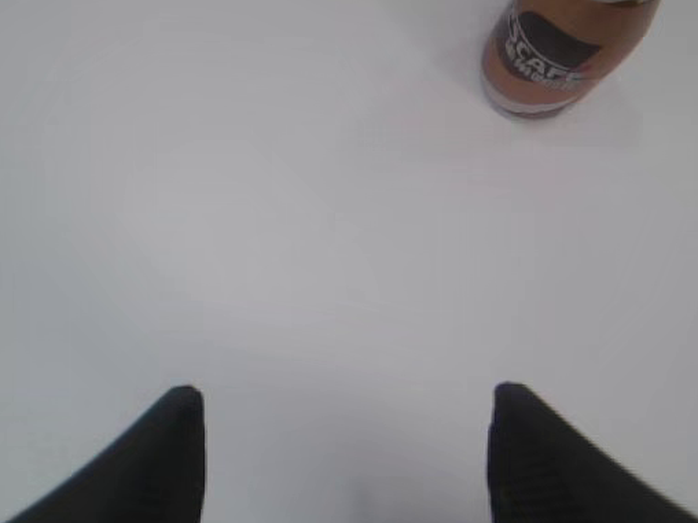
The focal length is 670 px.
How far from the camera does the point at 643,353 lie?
0.340m

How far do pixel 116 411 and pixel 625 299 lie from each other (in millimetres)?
255

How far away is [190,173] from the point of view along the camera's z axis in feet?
1.105

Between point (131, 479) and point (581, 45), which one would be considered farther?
point (581, 45)

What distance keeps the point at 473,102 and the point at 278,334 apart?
156 mm

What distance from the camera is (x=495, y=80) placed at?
12.97 inches

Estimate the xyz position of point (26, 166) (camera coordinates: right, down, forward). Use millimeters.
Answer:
(-160, -47, 334)

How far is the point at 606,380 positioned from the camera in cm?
33.7

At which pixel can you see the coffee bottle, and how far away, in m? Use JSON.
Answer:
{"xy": [572, 35], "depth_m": 0.267}

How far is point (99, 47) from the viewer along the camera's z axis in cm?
34.3

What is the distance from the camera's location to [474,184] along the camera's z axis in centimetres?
34.5

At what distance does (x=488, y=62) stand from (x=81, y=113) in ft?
0.669

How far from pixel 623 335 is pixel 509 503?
25.7cm

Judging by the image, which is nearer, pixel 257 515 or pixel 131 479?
pixel 131 479

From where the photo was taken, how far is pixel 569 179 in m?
0.349

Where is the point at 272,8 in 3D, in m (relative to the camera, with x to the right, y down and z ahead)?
(-0.040, -0.131, 0.351)

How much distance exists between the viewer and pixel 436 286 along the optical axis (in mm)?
337
